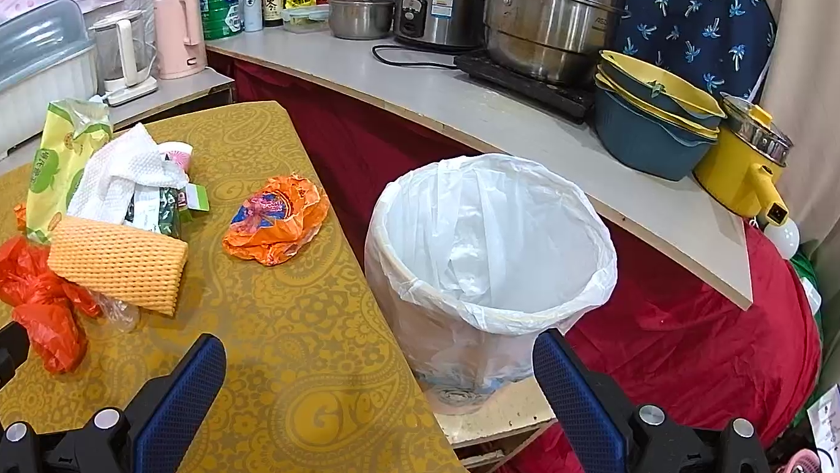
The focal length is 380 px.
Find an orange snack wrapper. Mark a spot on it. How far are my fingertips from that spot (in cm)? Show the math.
Where the fingertips would meet: at (384, 336), depth: about 12.9 cm
Orange snack wrapper: at (285, 213), depth: about 37.4 cm
Ahead = object depth - fingertip depth = 37.4 - 12.9 = 24.5 cm
Right of the fingertips: about -9.8 cm
Down from the fingertips: about -5.4 cm
Distance = sqrt(ahead^2 + right^2 + down^2) = sqrt(24.5^2 + (-9.8)^2 + (-5.4)^2) = 26.9 cm
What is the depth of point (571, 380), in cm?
8.2
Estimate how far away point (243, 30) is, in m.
1.03
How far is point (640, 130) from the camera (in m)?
0.44
